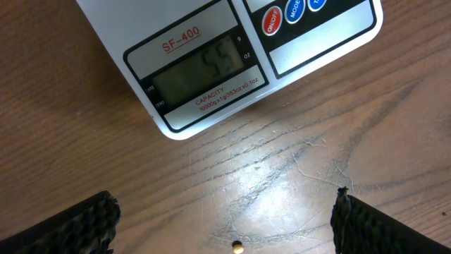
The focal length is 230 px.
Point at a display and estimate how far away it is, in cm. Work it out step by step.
Pixel: (188, 78)
Edges: (160, 94), (237, 51)
Size in the image = √((237 - 160)² + (94 - 51)²) = 88 px
Real size ≈ 5.2 cm
Distance from the camera = focal length · real size / size in the image = 230 · 5.2 / 88 = 13.6 cm
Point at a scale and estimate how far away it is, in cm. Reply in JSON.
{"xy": [207, 53], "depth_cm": 13.2}
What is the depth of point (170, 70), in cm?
13.3
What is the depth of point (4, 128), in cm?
15.7
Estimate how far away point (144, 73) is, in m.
0.132
